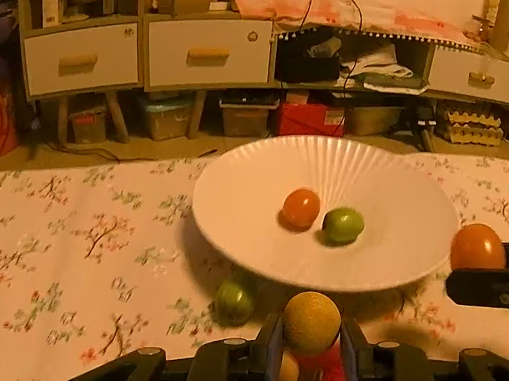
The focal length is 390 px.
Operator: Seen from the wrist camera, is moving the floral cloth at [33, 275] toward the yellow fruit at [311, 316] a move to the right or to the left?
[A] right
[B] left
Robot: [A] right
Operator: To end up at the small orange tomato at [300, 209], does the yellow fruit at [311, 316] have to move farther from the camera or closer to it?
[A] farther
[B] closer
Robot: [A] farther
Operator: Relative to the yellow fruit at [311, 316], is the green fruit at [341, 223] closer to or farther from the camera?
[A] closer
[B] farther
Robot: [B] farther
Operator: which way does the green fruit at [341, 223] move in the image to get to the yellow fruit at [311, 316], up or down?
[A] down
[B] up
Robot: [A] down
Operator: Horizontal direction for moving the small orange tomato at [300, 209] to the floral cloth at [33, 275]? (left/right)
[A] left
[B] right
Robot: [A] left
Operator: For the floral cloth at [33, 275] to end up at the green fruit at [341, 223], does it shift right or left?
[A] left
[B] right
Robot: [B] right
Operator: What vertical direction in the picture is the yellow fruit at [311, 316] from the small orange tomato at [300, 209], up or down?
[A] down
[B] up
Robot: [A] down
